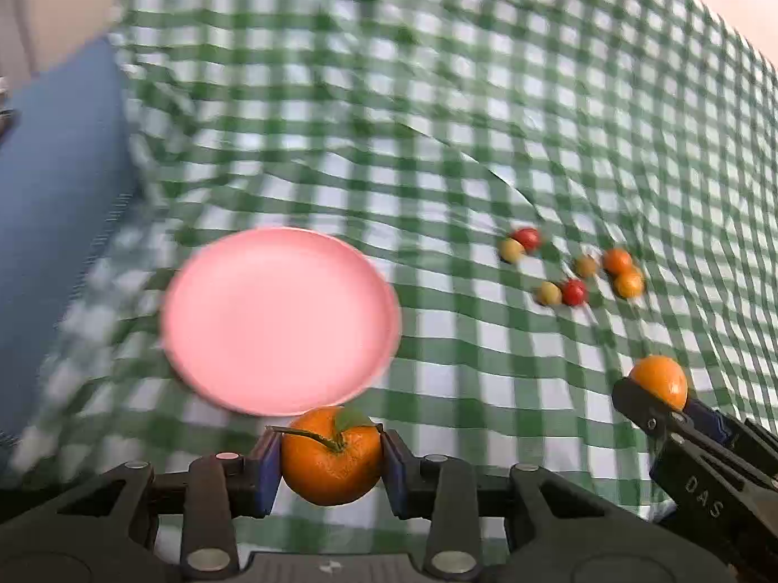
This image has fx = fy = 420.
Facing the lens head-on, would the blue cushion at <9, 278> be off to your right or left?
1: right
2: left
1
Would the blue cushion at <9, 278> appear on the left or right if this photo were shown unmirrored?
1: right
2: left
2
